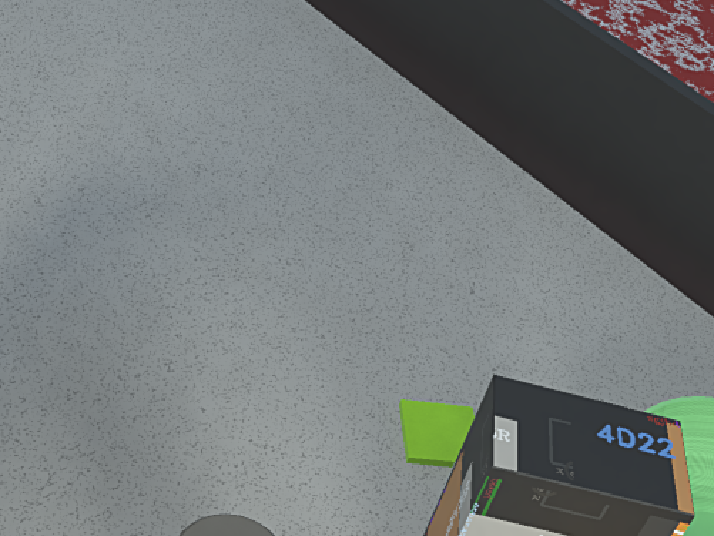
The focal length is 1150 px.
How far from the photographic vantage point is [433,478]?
765mm

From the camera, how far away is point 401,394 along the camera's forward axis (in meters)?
0.819

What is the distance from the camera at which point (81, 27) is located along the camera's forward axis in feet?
3.582

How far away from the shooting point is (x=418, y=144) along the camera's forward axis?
3.527 feet

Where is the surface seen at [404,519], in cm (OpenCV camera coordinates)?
(3.0, 16.1, 73.3)

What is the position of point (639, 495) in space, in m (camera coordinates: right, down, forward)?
(0.138, 0.111, 0.556)

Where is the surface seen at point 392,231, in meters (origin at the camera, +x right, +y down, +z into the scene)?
(0.030, -0.030, 0.963)

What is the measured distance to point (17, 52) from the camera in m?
1.035

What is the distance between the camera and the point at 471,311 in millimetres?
907

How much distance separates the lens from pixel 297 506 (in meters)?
0.721

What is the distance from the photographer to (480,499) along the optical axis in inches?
22.17

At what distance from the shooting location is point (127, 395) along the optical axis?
759mm
